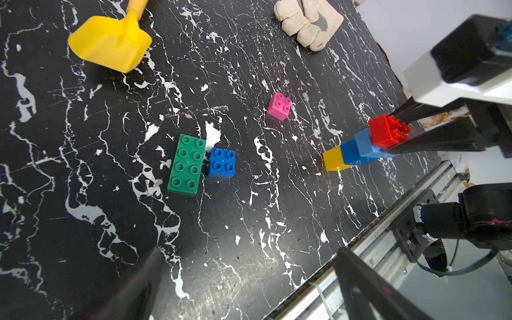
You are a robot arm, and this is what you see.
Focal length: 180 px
Which direction, right or left as seen by the camera, moves the partly built spoon at <352, 153> horizontally farther from the dark blue brick at <221, 163>? right
Rotate the picture 270 degrees clockwise. Does the partly built spoon at <352, 153> end up below or above the green brick at <187, 164>? above
In a mirror-image copy of the picture, is the loose pink brick at <279, 107> farther right than the green brick at <187, 164>? no
